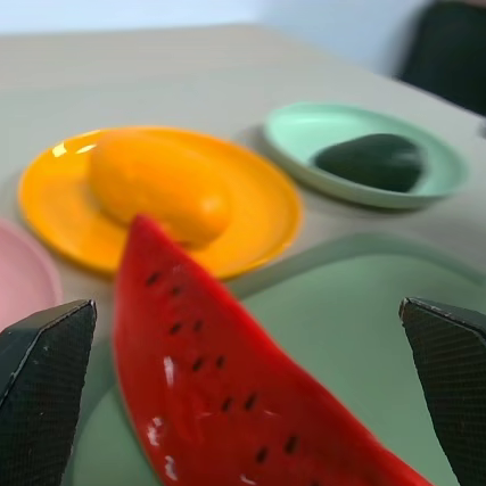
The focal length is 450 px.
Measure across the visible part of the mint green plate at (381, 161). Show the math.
Physical size ≈ 17.5 cm
Endpoints: (264, 130), (462, 183)
Apparent size = √((462 − 264)² + (183 − 130)²) = 205 px
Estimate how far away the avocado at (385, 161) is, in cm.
36.8
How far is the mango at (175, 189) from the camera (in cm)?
29.2
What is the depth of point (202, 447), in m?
0.142
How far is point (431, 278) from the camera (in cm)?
29.8
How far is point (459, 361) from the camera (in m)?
0.080
